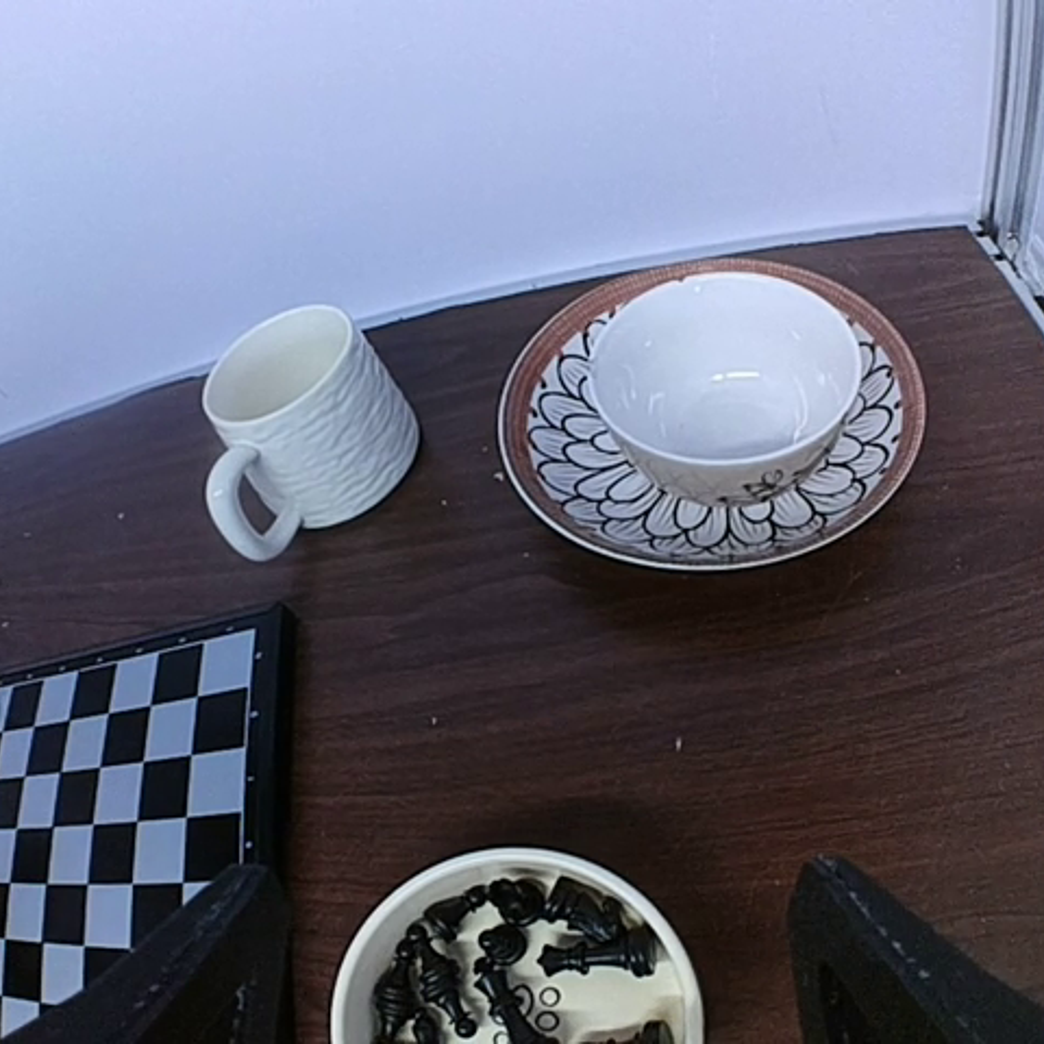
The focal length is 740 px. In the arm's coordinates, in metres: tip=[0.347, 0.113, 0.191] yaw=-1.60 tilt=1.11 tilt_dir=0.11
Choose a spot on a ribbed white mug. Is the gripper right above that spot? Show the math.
Ribbed white mug: pixel (314, 423)
Going straight down, the gripper lands at: (668, 970)
Error right in the picture ≈ -0.139 m
Error up in the picture ≈ 0.241 m
Picture right, in the arm's axes = (cos(yaw), sin(yaw)) = (cos(-1.60), sin(-1.60)) = (-0.029, -1.000)
Picture up, in the arm's axes = (-sin(yaw), cos(yaw)) = (1.000, -0.029)
Move = error right · picture right + error up · picture up = -0.139 · (-0.029, -1.000) + 0.241 · (1.000, -0.029) = (0.245, 0.132) m
Target = tip + move = (0.347, 0.113) + (0.245, 0.132) = (0.592, 0.245) m
Length of the move = √(0.245² + 0.132²) = 0.278 m
Lined up (within 0.02 m)? 0.278 ≥ 0.02, so no
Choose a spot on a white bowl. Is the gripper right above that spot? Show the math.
White bowl: pixel (725, 370)
Going straight down, the gripper lands at: (668, 970)
Error right in the picture ≈ 0.059 m
Error up in the picture ≈ 0.253 m
Picture right, in the arm's axes = (cos(yaw), sin(yaw)) = (cos(-1.60), sin(-1.60)) = (-0.029, -1.000)
Picture up, in the arm's axes = (-sin(yaw), cos(yaw)) = (1.000, -0.029)
Move = error right · picture right + error up · picture up = 0.059 · (-0.029, -1.000) + 0.253 · (1.000, -0.029) = (0.251, -0.066) m
Target = tip + move = (0.347, 0.113) + (0.251, -0.066) = (0.598, 0.047) m
Length of the move = √(0.251² + (-0.066)²) = 0.260 m
Lined up (within 0.02 m)? 0.260 ≥ 0.02, so no
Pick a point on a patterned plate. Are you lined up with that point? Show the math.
Patterned plate: pixel (566, 466)
Going straight down, the gripper lands at: (668, 970)
Error right in the picture ≈ -0.027 m
Error up in the picture ≈ 0.231 m
Picture right, in the arm's axes = (cos(yaw), sin(yaw)) = (cos(-1.60), sin(-1.60)) = (-0.029, -1.000)
Picture up, in the arm's axes = (-sin(yaw), cos(yaw)) = (1.000, -0.029)
Move = error right · picture right + error up · picture up = -0.027 · (-0.029, -1.000) + 0.231 · (1.000, -0.029) = (0.232, 0.020) m
Target = tip + move = (0.347, 0.113) + (0.232, 0.020) = (0.579, 0.133) m
Length of the move = √(0.232² + 0.020²) = 0.233 m
Lined up (within 0.02 m)? 0.233 ≥ 0.02, so no
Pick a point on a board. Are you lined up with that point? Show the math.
Board: pixel (135, 760)
Going straight down, the gripper lands at: (668, 970)
Error right in the picture ≈ -0.251 m
Error up in the picture ≈ 0.093 m
Picture right, in the arm's axes = (cos(yaw), sin(yaw)) = (cos(-1.60), sin(-1.60)) = (-0.029, -1.000)
Picture up, in the arm's axes = (-sin(yaw), cos(yaw)) = (1.000, -0.029)
Move = error right · picture right + error up · picture up = -0.251 · (-0.029, -1.000) + 0.093 · (1.000, -0.029) = (0.100, 0.248) m
Target = tip + move = (0.347, 0.113) + (0.100, 0.248) = (0.447, 0.361) m
Length of the move = √(0.100² + 0.248²) = 0.267 m
Lined up (within 0.02 m)? 0.267 ≥ 0.02, so no
